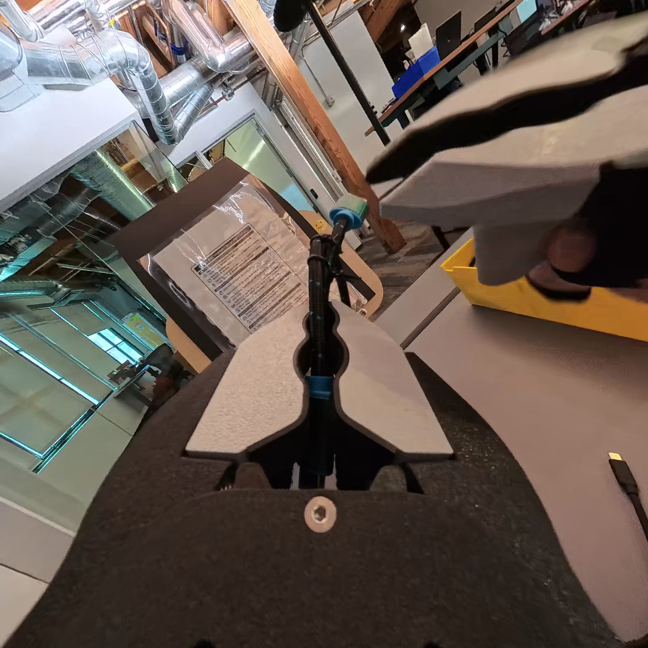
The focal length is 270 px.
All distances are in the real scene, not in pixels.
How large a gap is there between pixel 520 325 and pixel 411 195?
1.434 ft

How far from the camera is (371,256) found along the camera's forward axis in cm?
380.9

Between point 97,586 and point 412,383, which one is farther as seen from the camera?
point 412,383

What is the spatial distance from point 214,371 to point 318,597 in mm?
62

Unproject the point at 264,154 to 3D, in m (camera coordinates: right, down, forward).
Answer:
(-0.881, -2.490, 3.999)

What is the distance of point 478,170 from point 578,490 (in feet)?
1.041

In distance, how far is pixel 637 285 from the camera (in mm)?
95

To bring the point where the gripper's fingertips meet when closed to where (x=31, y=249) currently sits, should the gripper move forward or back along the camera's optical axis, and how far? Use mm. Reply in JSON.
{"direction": "forward", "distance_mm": 3132}

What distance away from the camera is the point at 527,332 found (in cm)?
40.6

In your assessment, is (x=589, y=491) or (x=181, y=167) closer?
(x=589, y=491)

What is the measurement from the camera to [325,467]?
97 millimetres

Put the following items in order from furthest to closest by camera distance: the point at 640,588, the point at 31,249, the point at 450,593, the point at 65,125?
1. the point at 31,249
2. the point at 65,125
3. the point at 640,588
4. the point at 450,593

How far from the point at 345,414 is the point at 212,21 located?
4.081 metres

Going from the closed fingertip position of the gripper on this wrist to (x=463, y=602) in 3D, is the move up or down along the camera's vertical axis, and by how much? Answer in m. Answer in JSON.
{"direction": "down", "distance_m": 0.050}

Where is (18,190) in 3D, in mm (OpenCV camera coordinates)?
(-2248, -984, 2000)

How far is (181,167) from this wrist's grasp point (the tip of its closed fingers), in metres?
4.315

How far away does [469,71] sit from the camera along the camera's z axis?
361.5cm

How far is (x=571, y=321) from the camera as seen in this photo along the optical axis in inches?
14.22

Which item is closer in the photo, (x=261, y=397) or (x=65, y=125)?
(x=261, y=397)

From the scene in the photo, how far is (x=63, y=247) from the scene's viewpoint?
4510 millimetres

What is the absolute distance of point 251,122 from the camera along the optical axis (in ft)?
12.379

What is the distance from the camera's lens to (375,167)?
0.339 ft

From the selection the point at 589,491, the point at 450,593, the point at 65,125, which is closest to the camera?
the point at 450,593

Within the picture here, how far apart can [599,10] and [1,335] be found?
29.397 feet

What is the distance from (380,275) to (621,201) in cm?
302.7

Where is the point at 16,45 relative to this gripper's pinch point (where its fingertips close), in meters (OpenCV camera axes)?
(-1.893, -1.707, 1.528)

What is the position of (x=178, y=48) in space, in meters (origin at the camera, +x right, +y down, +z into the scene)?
(-1.459, -2.765, 2.731)
